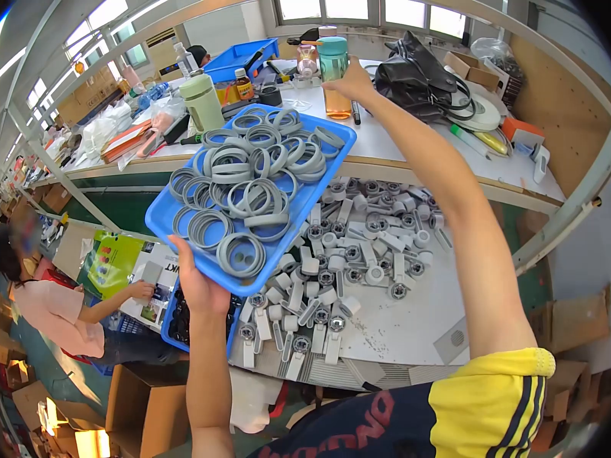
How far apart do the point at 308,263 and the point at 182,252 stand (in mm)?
591

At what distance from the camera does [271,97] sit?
1.805 feet

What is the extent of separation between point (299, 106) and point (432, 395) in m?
0.66

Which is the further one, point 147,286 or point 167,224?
point 147,286

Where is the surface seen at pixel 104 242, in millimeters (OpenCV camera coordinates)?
(-1274, 80, 1084)

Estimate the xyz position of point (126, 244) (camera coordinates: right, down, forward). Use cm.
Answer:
(-101.5, 8.7, 104.9)

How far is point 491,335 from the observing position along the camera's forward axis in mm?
159

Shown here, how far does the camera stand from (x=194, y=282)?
0.28 m

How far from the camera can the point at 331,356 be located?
0.68 metres

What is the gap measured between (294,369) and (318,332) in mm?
161

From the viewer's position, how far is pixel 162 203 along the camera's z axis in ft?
1.14

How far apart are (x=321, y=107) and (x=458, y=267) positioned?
1.693ft

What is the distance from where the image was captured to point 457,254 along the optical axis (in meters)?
0.25

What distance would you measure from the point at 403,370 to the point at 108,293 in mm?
1513

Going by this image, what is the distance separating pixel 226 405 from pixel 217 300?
0.20 meters

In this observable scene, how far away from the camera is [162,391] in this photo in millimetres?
810

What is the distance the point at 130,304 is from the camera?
873mm

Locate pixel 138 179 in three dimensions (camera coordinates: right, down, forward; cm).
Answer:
(-120.6, -37.0, 137.0)

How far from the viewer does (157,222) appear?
1.108 ft
